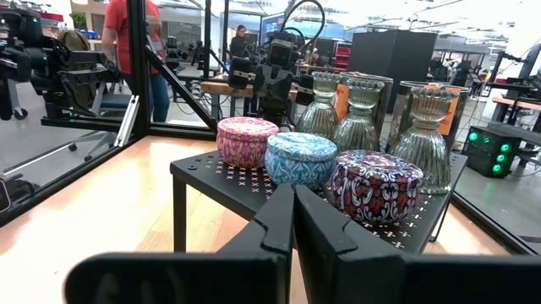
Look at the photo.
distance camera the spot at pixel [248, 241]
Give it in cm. 6.2 centimeters
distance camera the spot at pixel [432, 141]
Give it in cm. 25.4 centimeters
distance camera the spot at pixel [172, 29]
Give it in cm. 336.4 centimeters
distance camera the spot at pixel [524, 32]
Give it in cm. 301.3 centimeters
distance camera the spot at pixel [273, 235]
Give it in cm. 6.5 centimeters
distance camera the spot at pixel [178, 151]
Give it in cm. 65.5 centimeters
